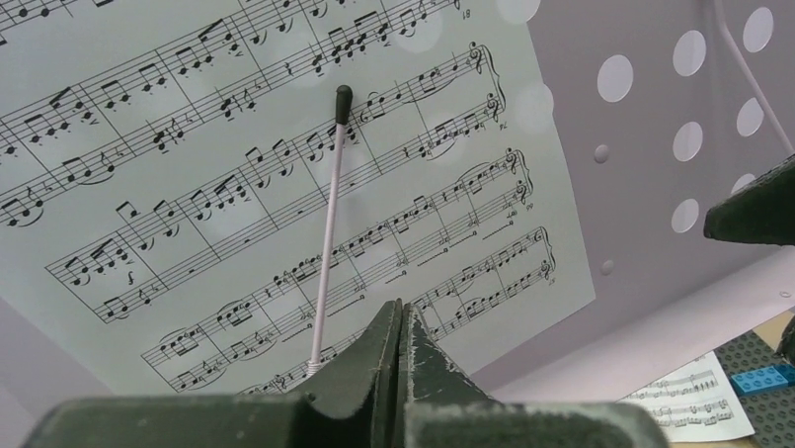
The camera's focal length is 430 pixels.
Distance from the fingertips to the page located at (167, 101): 0.103 meters.
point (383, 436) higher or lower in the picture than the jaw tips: Lower.
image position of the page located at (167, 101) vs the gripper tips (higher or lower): Higher.
